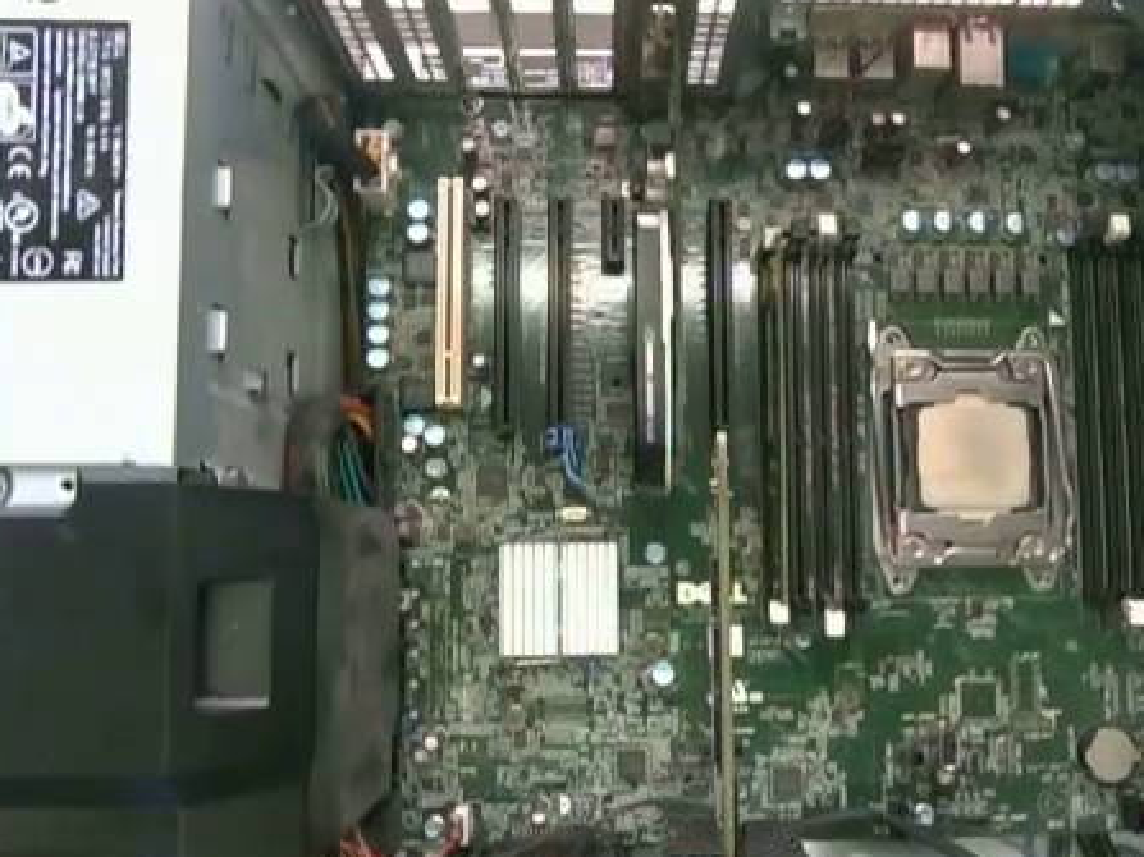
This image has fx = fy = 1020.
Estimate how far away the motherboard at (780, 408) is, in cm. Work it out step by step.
Real size ~ 28.6 cm
Edge pixels: (767, 81), (798, 817)
Size in pixels = sqrt((798 - 767)**2 + (817 - 81)**2) = 737 px
Depth = focal length * real size / size in pixels = 1020 * 28.6 / 737 = 39.6 cm
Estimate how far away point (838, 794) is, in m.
0.381
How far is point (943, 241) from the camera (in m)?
0.400
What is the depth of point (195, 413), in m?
0.248
